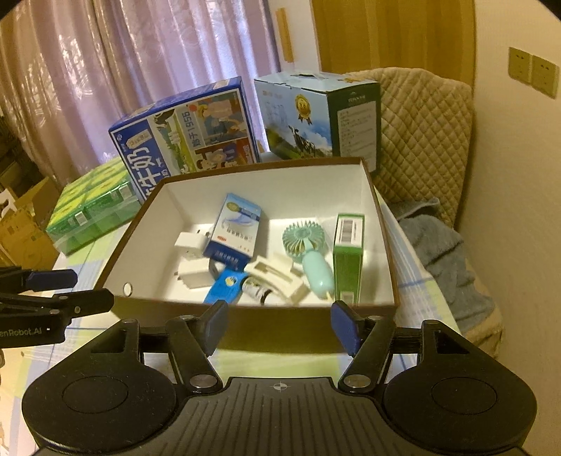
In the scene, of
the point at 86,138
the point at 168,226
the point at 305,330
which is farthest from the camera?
the point at 86,138

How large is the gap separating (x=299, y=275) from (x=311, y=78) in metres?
0.374

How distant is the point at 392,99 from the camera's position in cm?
52.7

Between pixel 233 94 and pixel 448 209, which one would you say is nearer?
pixel 233 94

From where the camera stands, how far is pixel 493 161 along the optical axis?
57.1 cm

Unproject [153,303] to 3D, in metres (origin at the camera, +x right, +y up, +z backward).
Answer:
(-0.130, -0.062, -0.241)

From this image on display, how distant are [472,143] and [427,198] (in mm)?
266

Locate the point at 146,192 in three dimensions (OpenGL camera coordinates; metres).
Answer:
(-0.300, 0.114, -0.527)

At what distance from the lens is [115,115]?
117.1cm

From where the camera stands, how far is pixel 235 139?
47.1 centimetres

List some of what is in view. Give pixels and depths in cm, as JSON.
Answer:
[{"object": "grey towel", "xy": [442, 253], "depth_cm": 59.9}, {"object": "box", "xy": [140, 246], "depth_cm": 36.1}, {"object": "quilted chair", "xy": [421, 133], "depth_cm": 58.4}, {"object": "green carton", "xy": [347, 253], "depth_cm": 24.7}, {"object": "fan", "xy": [305, 242], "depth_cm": 37.3}]

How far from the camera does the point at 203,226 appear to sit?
19.27 inches

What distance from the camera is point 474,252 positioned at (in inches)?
30.11

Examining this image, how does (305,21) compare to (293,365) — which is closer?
(293,365)

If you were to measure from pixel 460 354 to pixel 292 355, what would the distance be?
0.859ft

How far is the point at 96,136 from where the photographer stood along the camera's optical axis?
1224mm

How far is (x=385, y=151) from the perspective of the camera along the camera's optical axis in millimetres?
601

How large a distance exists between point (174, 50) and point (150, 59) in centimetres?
13.9
